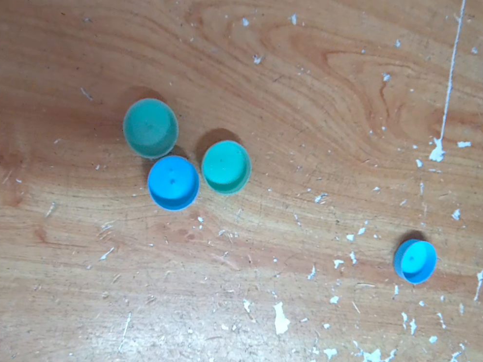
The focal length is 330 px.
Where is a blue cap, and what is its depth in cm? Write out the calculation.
Pixel: (415, 256)
Endpoints: (404, 278), (427, 242)
Size in the image = sqrt((427 - 404)^2 + (278 - 242)^2) = 43 px
Real size ≈ 2.7 cm
Depth = focal length * real size / size in the image = 330 * 2.7 / 43 = 20.7 cm
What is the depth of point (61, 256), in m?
0.168
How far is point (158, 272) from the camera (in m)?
0.180
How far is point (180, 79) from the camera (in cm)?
16.6
